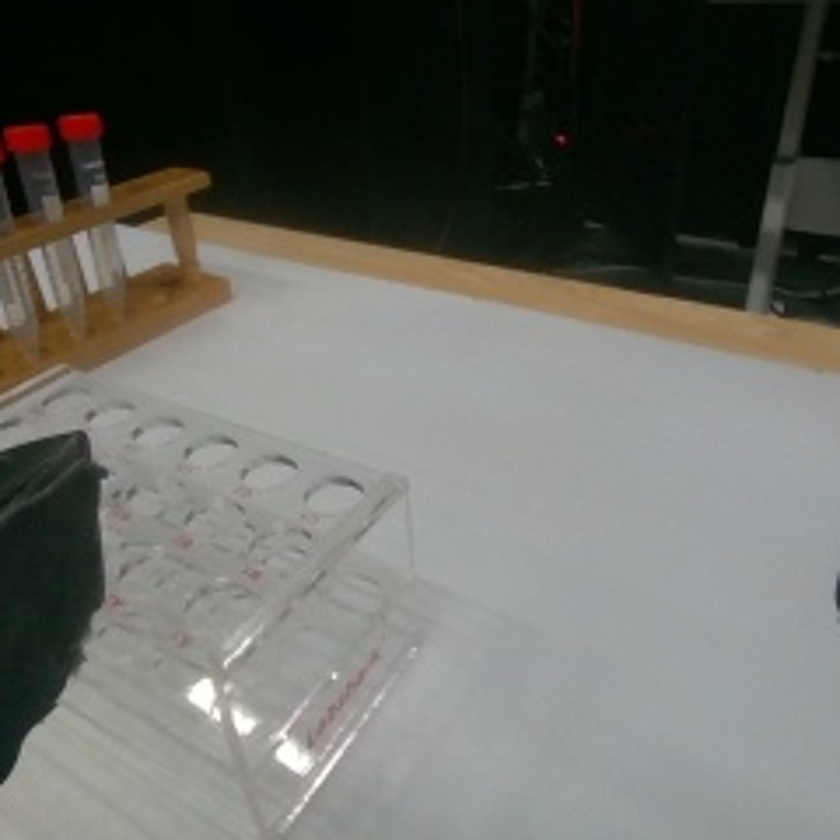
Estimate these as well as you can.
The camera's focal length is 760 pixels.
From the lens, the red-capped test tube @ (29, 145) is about 15 inches away.
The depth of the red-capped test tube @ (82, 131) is 16 inches.
